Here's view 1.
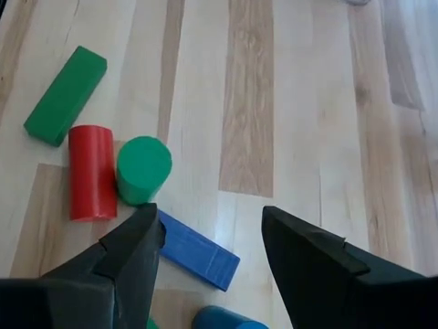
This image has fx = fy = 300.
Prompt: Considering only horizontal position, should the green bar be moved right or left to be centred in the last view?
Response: Right

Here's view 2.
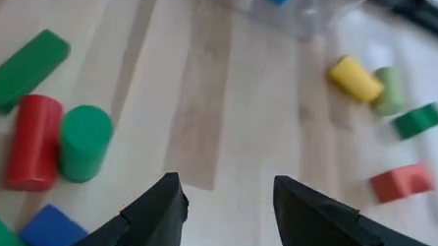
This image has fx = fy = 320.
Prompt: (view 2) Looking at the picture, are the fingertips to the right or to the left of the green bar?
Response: Right

